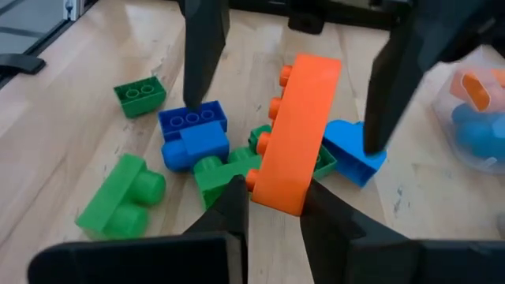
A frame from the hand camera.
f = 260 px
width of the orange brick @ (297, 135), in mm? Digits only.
20
